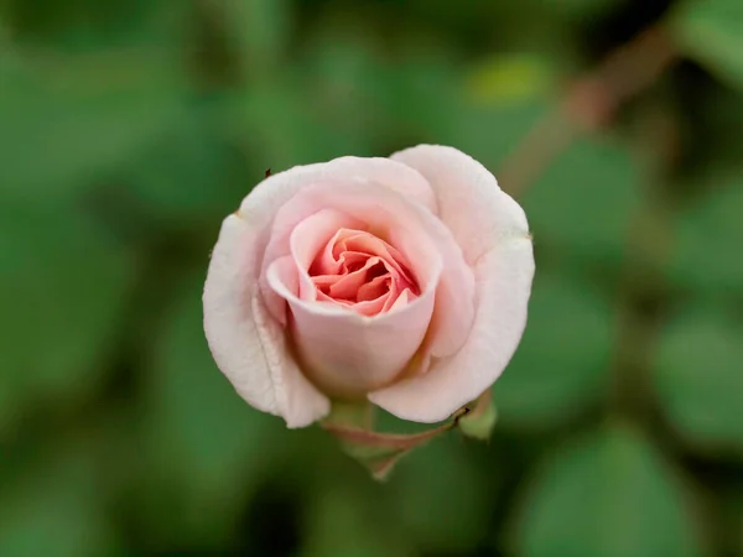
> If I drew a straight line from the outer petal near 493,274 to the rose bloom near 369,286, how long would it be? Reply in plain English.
Straight line: 0.019 meters.
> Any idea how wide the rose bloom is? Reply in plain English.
Close to 0.052 meters.
